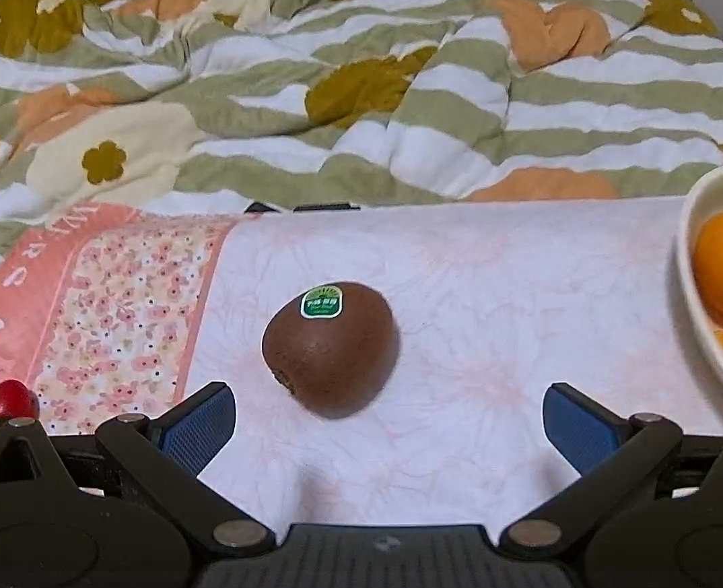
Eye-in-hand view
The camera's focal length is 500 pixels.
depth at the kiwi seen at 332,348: 21.5 centimetres
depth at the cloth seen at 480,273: 27.0 centimetres
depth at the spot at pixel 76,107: 72.3 centimetres
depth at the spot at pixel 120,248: 31.0 centimetres
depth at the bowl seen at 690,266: 21.6 centimetres
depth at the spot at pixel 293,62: 71.0 centimetres
